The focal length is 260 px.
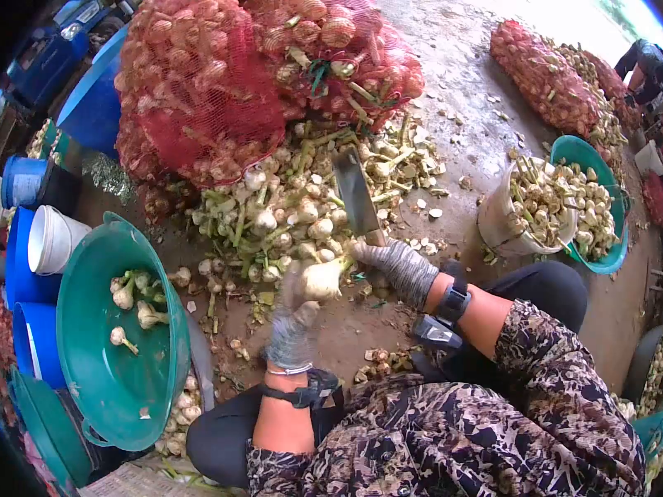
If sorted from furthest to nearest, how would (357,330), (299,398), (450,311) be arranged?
1. (357,330)
2. (299,398)
3. (450,311)

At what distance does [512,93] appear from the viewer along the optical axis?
0.782 m

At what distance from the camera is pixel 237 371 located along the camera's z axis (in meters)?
0.713

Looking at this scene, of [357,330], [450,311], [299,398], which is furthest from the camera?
[357,330]

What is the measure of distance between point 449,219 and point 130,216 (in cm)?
131.8

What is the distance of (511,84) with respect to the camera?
77.9 centimetres

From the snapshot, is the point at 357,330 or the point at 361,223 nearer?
the point at 361,223

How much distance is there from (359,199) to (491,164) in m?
0.685

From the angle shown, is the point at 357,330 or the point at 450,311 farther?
the point at 357,330

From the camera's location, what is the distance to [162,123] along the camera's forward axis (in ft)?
1.418

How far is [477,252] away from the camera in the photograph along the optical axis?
2.331 feet

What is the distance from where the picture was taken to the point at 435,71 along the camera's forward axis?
2.802ft

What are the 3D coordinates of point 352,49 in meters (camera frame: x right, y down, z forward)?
(0.035, -0.391, 0.386)

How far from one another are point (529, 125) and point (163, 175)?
1.375 meters

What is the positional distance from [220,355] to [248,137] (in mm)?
652

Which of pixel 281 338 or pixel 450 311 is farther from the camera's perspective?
pixel 281 338

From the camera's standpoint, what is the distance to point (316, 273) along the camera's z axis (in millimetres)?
335

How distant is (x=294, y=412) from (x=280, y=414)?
21mm

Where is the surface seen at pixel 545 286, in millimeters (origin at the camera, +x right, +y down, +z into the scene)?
(344, 61, 301)

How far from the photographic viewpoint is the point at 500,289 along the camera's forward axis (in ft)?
1.198

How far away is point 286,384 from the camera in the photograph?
321 millimetres

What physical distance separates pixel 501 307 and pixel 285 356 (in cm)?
29.1

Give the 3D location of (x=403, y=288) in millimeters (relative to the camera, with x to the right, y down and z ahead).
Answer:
(95, 54, 328)
